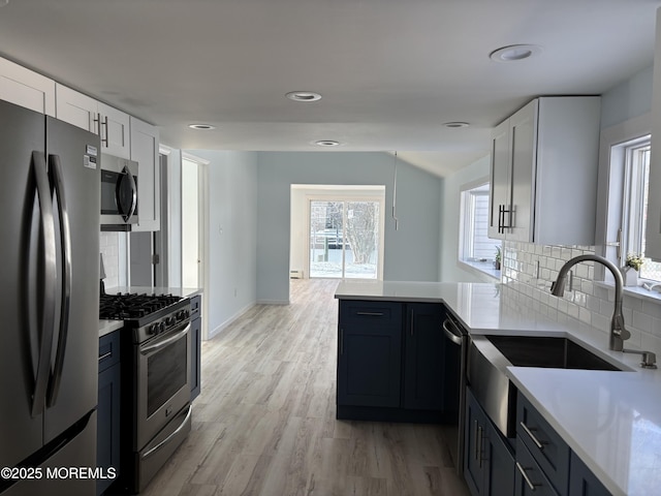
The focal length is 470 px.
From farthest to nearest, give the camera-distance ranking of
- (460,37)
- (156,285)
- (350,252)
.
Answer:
(350,252)
(156,285)
(460,37)

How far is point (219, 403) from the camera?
3645 mm

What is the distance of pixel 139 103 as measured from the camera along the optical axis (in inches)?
109

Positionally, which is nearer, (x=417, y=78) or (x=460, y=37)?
(x=460, y=37)

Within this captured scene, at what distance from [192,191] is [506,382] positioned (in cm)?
466

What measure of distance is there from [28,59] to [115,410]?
166 centimetres

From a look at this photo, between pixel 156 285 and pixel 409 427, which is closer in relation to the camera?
pixel 409 427

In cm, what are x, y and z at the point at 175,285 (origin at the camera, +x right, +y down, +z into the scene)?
(-158, 38, 472)

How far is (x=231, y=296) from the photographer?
6.51 m

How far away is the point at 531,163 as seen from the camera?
8.23 feet

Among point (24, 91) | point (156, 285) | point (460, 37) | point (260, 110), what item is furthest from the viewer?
point (156, 285)

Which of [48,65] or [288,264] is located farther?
[288,264]

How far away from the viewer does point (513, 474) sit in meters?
1.66

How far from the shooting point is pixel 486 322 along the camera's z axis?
95.6 inches

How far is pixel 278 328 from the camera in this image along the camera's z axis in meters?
6.26

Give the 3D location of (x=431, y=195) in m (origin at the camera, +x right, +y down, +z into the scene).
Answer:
(1.71, -0.89, 7.91)

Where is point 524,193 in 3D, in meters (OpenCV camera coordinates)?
(1.09, -0.30, 2.62)

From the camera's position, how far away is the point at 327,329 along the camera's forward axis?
20.5ft

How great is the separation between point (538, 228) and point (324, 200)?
9.24 metres

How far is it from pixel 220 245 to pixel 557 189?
4.40m

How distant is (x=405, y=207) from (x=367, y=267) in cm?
381

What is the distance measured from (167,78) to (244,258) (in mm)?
5067

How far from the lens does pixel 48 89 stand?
7.30 feet
